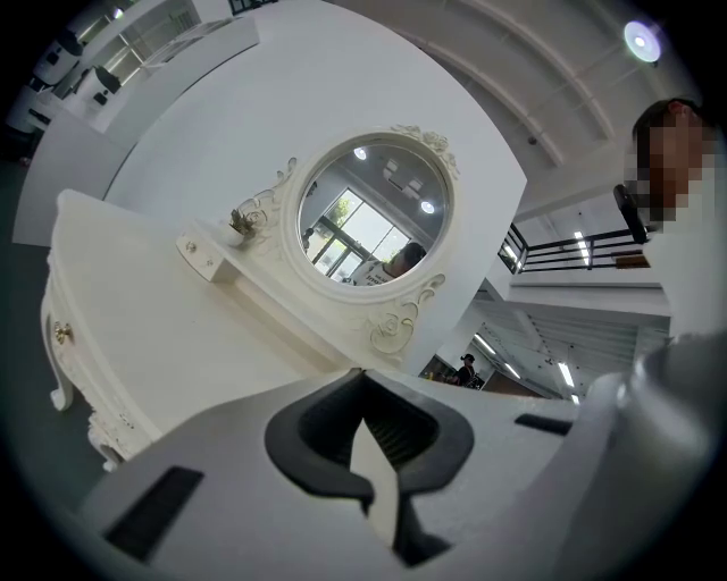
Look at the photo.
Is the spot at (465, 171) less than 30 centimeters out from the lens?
no
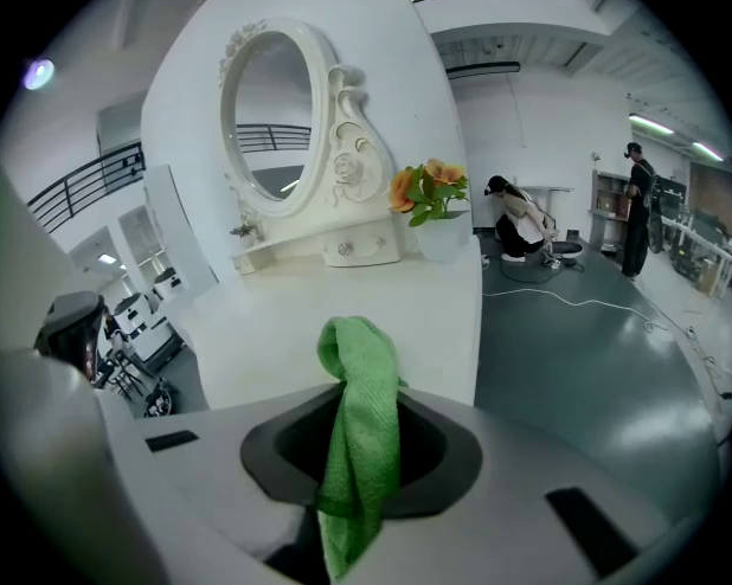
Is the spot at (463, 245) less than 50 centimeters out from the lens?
yes
